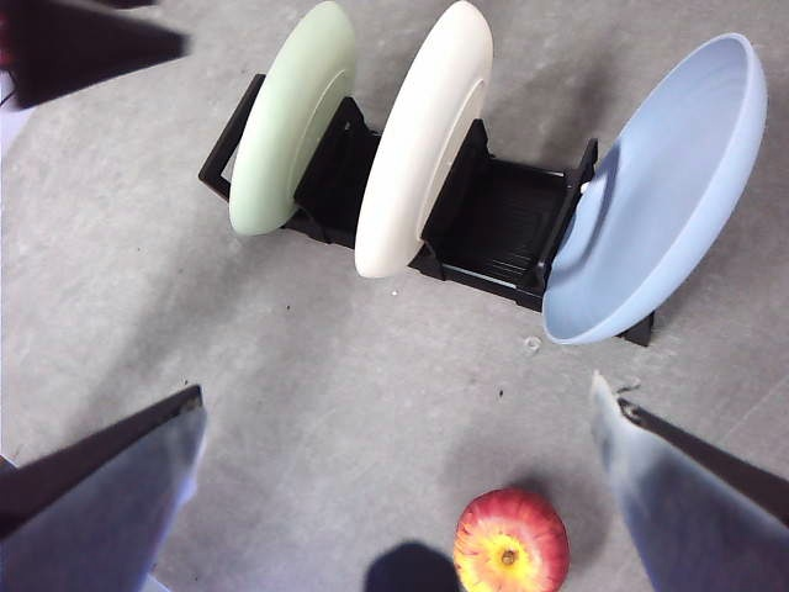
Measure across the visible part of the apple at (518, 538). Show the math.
True size ≈ 6.6 cm
Edges: (455, 538), (567, 538)
Size in pixels = 567 − 455 = 112 px
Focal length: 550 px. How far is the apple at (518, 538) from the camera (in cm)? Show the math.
Distance = focal length × true size / size in pixels = 550 × 6.6 / 112 = 32.4 cm
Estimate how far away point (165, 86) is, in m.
0.70
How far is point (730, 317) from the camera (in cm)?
38.5
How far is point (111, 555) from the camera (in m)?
0.09
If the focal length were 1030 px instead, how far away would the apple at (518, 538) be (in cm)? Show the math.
Distance = focal length × true size / size in pixels = 1030 × 6.6 / 112 = 60.7 cm
